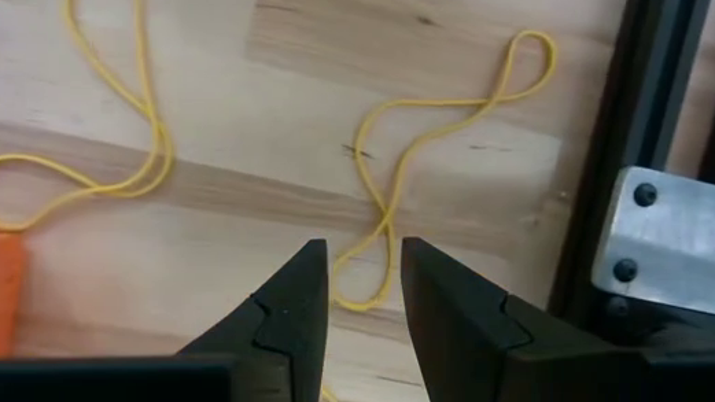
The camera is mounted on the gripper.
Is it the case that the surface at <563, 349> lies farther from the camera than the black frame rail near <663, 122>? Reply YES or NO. NO
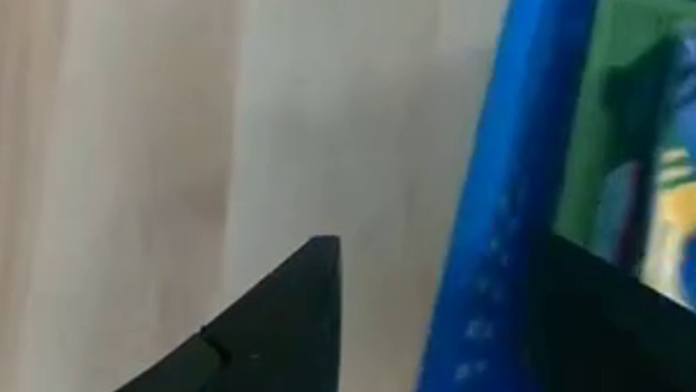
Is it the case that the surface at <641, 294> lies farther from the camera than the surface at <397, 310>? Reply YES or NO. NO
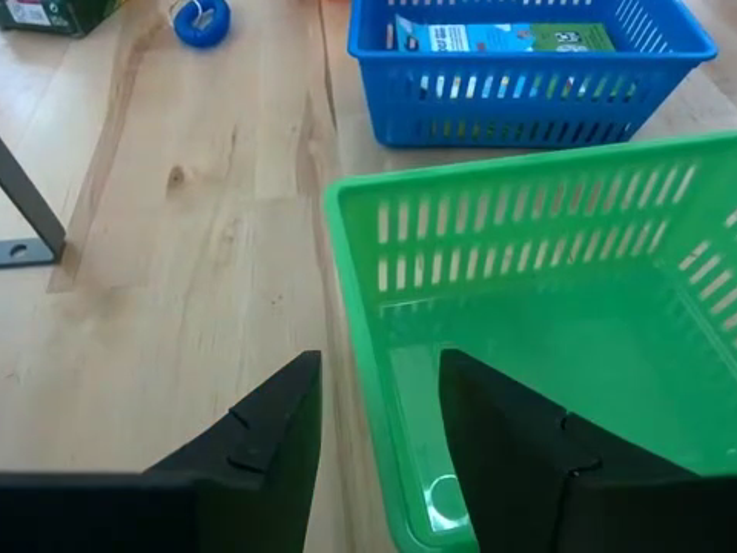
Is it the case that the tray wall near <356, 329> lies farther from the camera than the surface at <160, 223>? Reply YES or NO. NO
